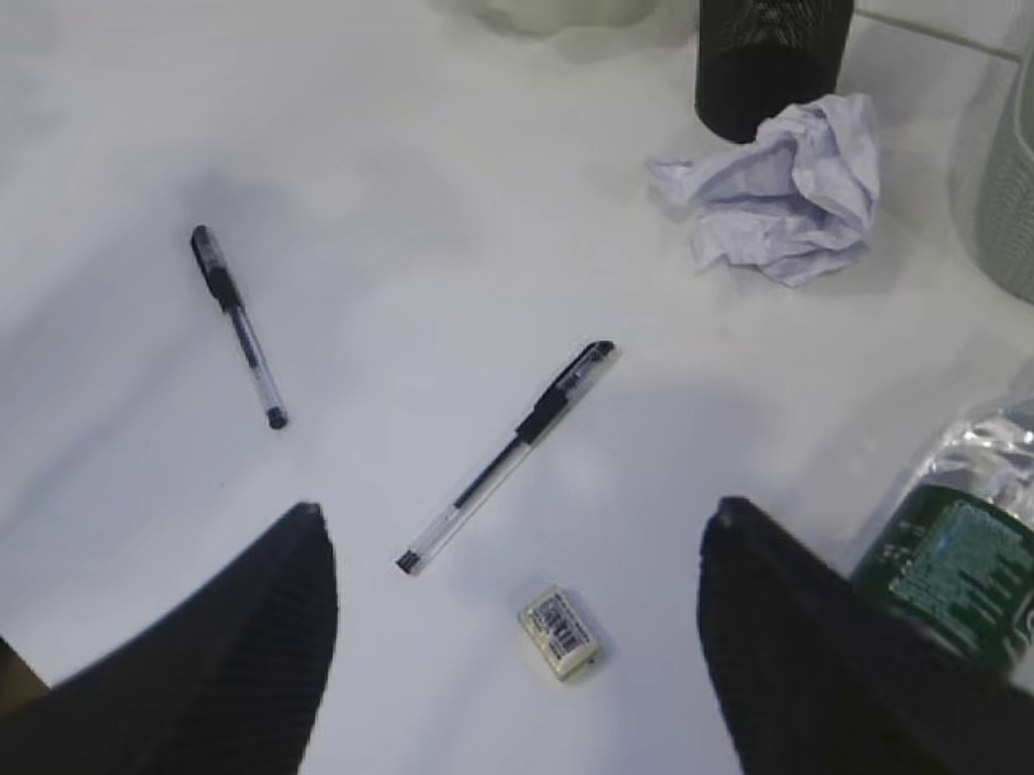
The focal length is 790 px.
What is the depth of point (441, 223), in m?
0.472
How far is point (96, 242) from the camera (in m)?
0.506
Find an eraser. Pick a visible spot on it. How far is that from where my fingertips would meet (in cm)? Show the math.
Where the fingertips would meet: at (512, 523), depth ≈ 12.1 cm
Eraser: at (558, 632), depth ≈ 33.4 cm
Ahead = object depth - fingertip depth = 33.4 - 12.1 = 21.3 cm
Right of the fingertips ≈ 1.7 cm
Down from the fingertips ≈ 9.0 cm
Straight-line distance = sqrt(ahead^2 + right^2 + down^2) = sqrt(21.3^2 + 1.7^2 + 9.0^2) = 23.2 cm
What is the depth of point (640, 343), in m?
0.412
